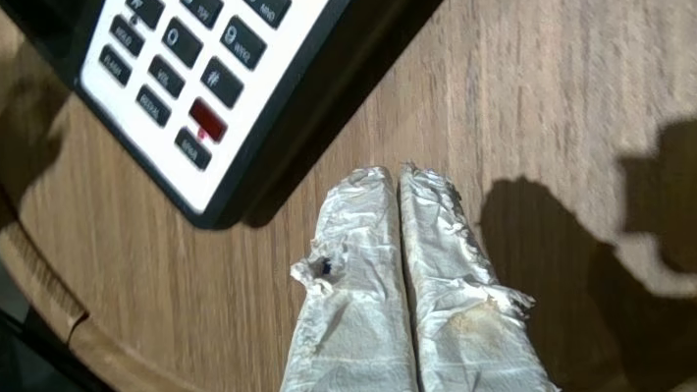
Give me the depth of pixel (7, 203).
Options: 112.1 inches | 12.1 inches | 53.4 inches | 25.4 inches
12.1 inches
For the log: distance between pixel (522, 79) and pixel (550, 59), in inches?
0.4 inches
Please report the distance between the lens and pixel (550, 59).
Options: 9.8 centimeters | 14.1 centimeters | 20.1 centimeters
20.1 centimeters
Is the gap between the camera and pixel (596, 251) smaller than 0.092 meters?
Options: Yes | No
No
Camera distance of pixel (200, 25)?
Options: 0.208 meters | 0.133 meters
0.208 meters
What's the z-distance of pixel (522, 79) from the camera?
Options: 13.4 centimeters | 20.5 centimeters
20.5 centimeters
